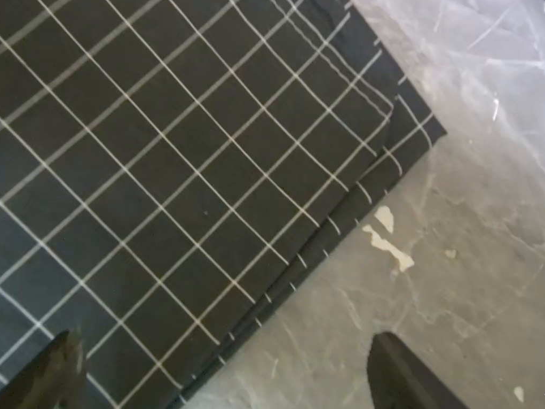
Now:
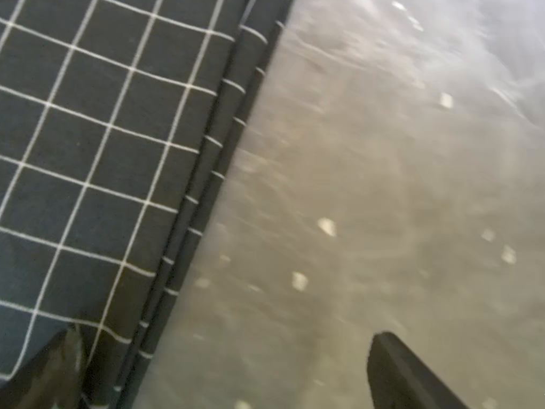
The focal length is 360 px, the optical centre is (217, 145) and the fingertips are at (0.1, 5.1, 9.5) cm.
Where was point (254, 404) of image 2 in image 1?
out of view
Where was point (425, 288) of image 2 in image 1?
out of view
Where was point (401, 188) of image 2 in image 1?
out of view
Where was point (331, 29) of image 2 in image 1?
[532, 225]
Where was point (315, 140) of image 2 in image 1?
[514, 318]
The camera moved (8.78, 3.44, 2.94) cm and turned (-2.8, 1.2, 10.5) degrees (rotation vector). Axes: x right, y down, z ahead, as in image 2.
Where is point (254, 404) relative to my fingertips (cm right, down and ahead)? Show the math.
In image 1: out of view, so can't triangulate
Depth ≈ 9.9 cm
Right of the camera ≈ 1.0 cm
Down from the camera ≈ 6.7 cm
From the fingertips = (right, down, depth) - fingertips = (1.0, 6.7, 9.9) - (0.1, 5.1, 9.5) = (0.9, 1.6, 0.4) cm
Between the fingers? maybe
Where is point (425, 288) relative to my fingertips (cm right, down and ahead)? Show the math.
In image 1: out of view, so can't triangulate
Depth ≈ 11.1 cm
Right of the camera ≈ 6.4 cm
Down from the camera ≈ 4.1 cm
From the fingertips = (right, down, depth) - fingertips = (6.4, 4.1, 11.1) - (0.1, 5.1, 9.5) = (6.3, -1.0, 1.6) cm
Between the fingers? no
